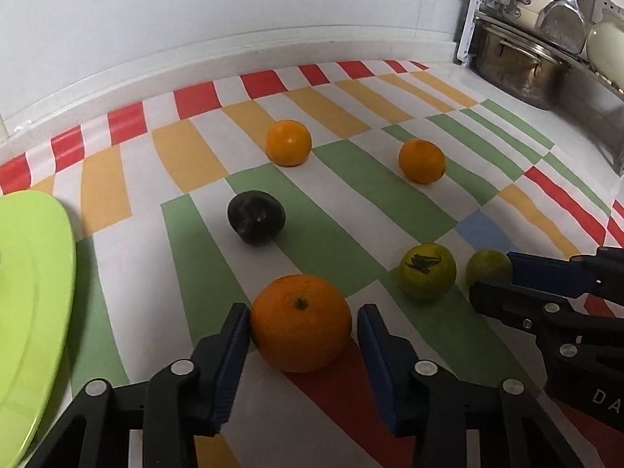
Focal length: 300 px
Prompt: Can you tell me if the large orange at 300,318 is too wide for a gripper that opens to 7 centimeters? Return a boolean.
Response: False

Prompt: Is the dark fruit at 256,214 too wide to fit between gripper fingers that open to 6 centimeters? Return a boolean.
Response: False

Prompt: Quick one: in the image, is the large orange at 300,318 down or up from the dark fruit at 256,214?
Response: Down.

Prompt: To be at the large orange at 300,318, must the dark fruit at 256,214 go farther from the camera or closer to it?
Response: Closer.

